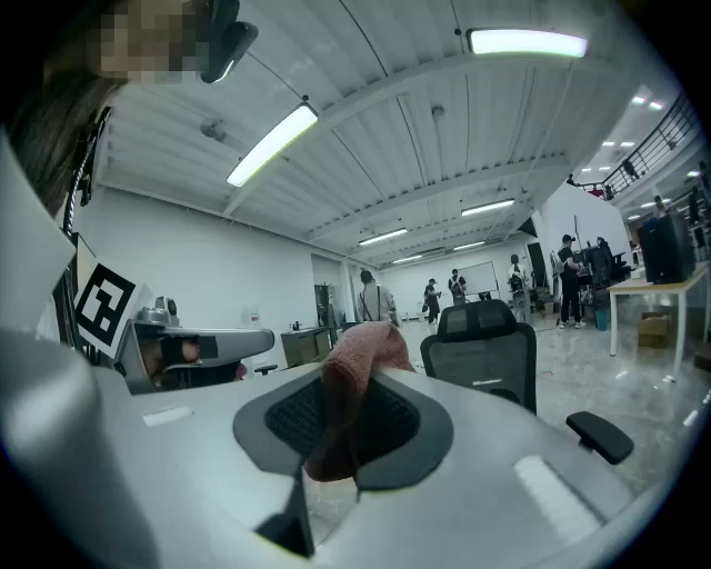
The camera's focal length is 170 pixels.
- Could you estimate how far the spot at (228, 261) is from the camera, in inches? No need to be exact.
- 93 inches
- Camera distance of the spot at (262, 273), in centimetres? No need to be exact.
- 290 centimetres
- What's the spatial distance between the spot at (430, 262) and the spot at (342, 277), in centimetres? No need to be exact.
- 292 centimetres
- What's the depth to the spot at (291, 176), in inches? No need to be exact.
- 81 inches
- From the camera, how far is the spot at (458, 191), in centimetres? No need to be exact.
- 279 centimetres
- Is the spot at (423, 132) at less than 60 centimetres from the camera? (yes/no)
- no
